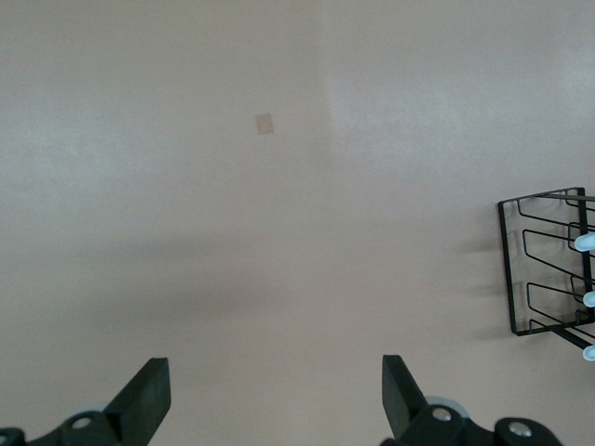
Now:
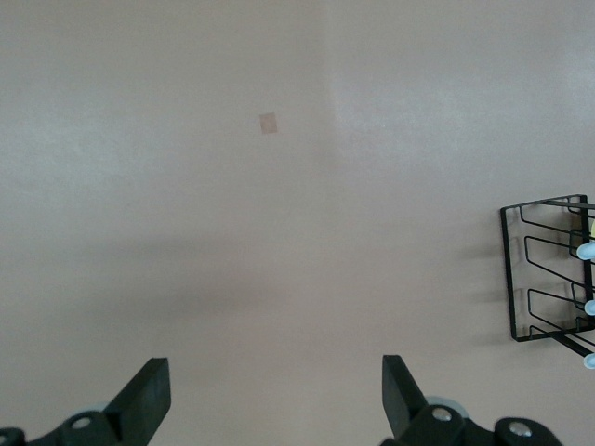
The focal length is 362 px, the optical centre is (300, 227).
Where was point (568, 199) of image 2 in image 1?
[566, 192]
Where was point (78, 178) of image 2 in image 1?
[75, 180]
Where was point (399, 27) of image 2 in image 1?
[393, 23]
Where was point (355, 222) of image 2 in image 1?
[353, 219]
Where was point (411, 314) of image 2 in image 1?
[410, 310]
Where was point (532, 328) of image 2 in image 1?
[531, 322]
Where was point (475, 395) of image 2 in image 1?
[476, 390]
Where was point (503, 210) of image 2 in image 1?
[500, 204]
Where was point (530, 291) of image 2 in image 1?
[529, 284]
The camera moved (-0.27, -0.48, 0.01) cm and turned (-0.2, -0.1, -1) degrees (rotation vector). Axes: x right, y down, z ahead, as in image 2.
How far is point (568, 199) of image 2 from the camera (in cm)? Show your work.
Match in image 1: (566, 192)
Lens distortion: small
With the camera's turn undone = (566, 192) rotated by (0.2, 0.1, 1) degrees = (568, 195)
Shift in y = 195 - 199 = -4 px, too small to triangulate
Estimated depth: about 56.4 cm
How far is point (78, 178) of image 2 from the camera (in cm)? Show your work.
Match in image 1: (75, 180)
Lens distortion: small
With the camera's turn undone = (75, 180) rotated by (0.2, 0.1, 1) degrees = (77, 175)
Shift in y = 175 - 178 = -3 px, too small to triangulate
Estimated depth: about 55.4 cm
